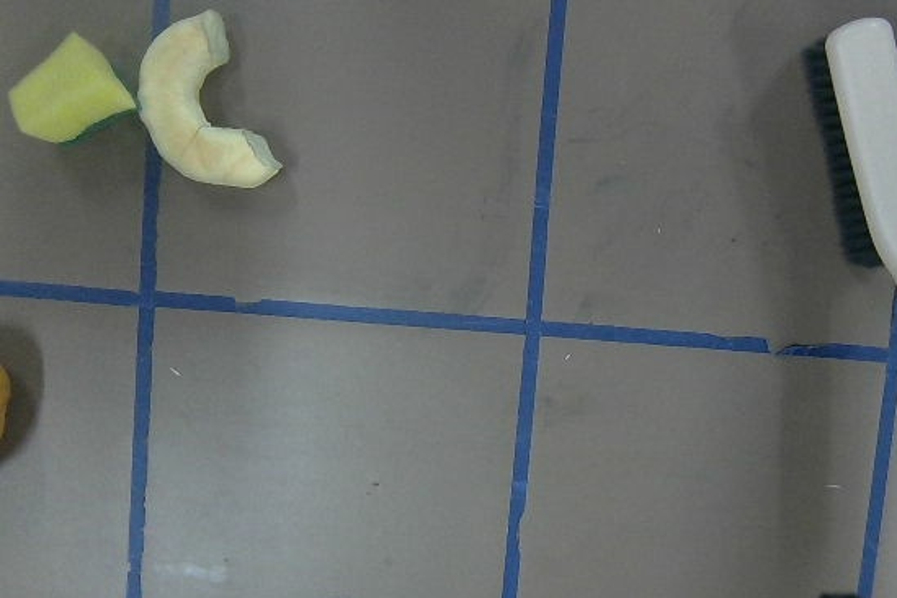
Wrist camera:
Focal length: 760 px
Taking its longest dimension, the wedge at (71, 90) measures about 6.7 cm.
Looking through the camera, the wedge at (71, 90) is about 43.8 cm away.
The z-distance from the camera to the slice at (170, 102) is 44.4 cm.
